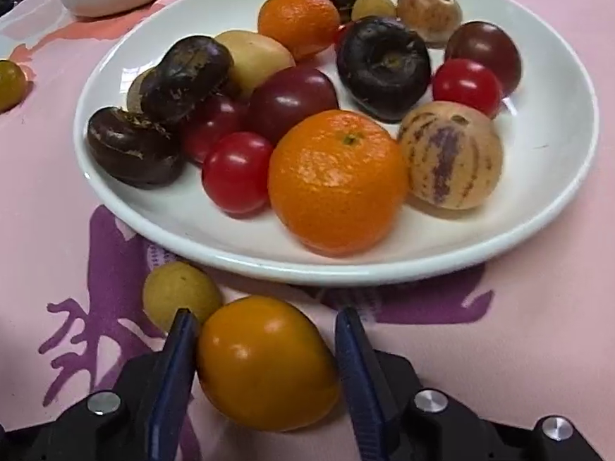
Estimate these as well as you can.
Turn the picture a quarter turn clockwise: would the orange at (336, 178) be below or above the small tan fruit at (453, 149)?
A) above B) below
A
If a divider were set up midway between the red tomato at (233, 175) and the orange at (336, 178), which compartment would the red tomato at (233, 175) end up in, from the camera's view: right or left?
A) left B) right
A
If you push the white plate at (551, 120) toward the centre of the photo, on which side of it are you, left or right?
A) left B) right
B
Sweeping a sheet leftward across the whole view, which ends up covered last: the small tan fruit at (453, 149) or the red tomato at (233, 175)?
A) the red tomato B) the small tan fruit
A
